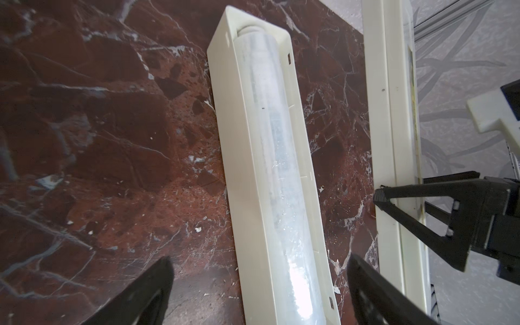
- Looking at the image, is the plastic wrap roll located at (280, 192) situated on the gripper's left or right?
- Right
